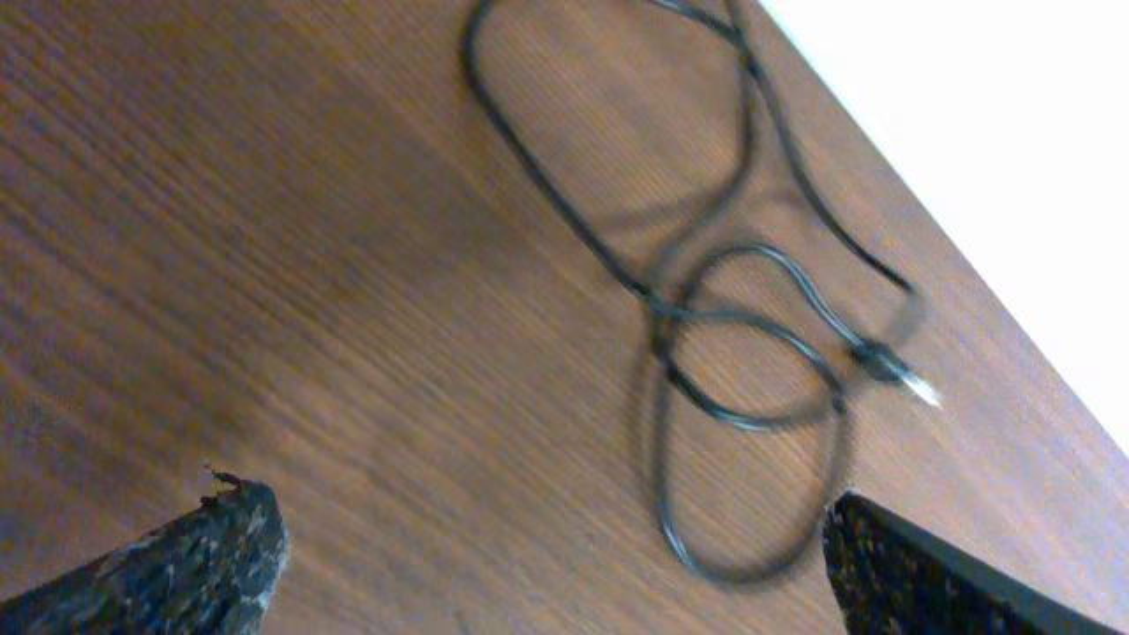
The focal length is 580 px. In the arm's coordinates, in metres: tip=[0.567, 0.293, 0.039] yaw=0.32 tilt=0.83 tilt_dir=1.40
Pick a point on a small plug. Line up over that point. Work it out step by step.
Small plug: pixel (875, 355)
Going straight down, the gripper lands at: (482, 505)
Error right in the picture ≈ 0.145 m
Error up in the picture ≈ 0.048 m
Picture right, in the arm's axes = (cos(yaw), sin(yaw)) = (cos(0.32), sin(0.32)) = (0.949, 0.315)
Picture up, in the arm's axes = (-sin(yaw), cos(yaw)) = (-0.315, 0.949)
Move = error right · picture right + error up · picture up = 0.145 · (0.949, 0.315) + 0.048 · (-0.315, 0.949) = (0.122, 0.091) m
New position = tip + move = (0.567, 0.293) + (0.122, 0.091) = (0.689, 0.384) m
Length of the move = √(0.122² + 0.091²) = 0.152 m
Lined up already (within 0.02 m)? 0.152 ≥ 0.02, so no
